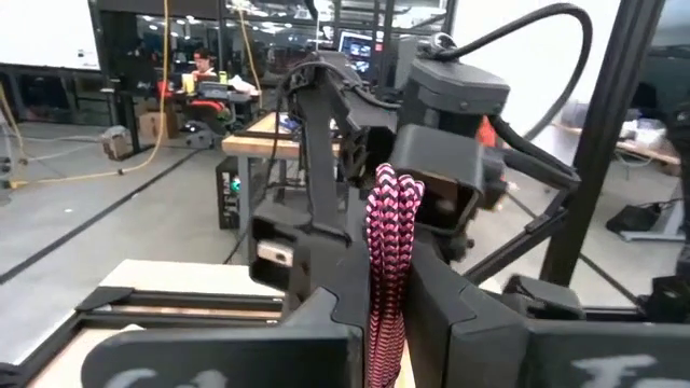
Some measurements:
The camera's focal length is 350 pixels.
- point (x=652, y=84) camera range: 3.4 m.
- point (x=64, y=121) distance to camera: 4.5 m.
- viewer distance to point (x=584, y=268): 2.5 m.
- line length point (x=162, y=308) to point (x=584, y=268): 2.8 m.
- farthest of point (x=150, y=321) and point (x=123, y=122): Point (x=123, y=122).
